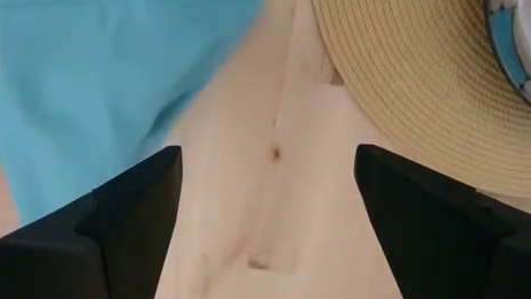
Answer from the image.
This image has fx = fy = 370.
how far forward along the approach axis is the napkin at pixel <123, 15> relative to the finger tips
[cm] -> 17.3
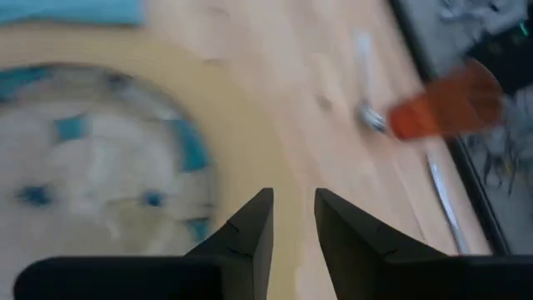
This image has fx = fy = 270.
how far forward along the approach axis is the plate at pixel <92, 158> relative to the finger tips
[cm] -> 11.3
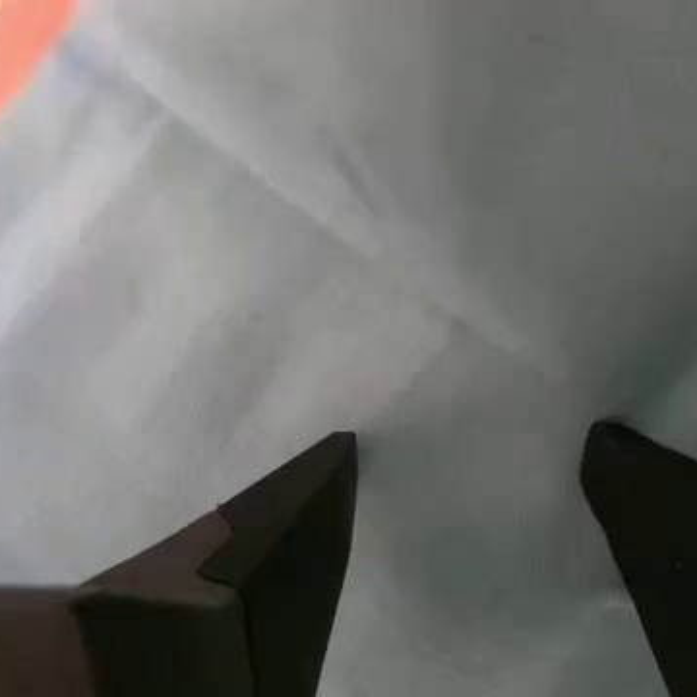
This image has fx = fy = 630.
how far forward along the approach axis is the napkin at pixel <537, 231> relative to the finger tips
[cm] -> 0.9
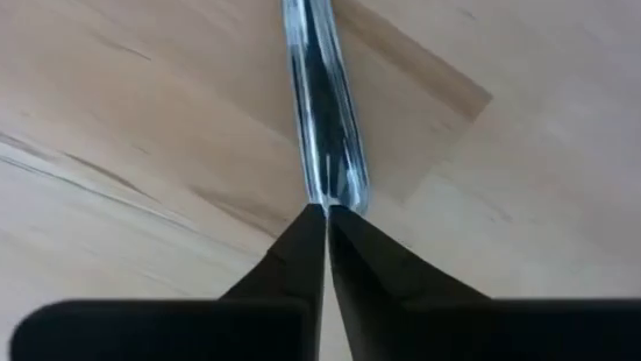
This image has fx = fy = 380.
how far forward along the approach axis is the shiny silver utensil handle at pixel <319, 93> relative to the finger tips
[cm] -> 1.7
